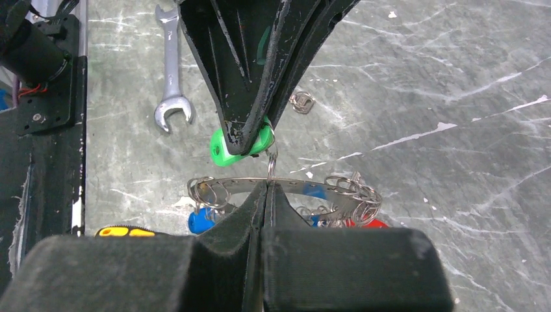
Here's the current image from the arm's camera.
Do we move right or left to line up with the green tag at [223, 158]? Left
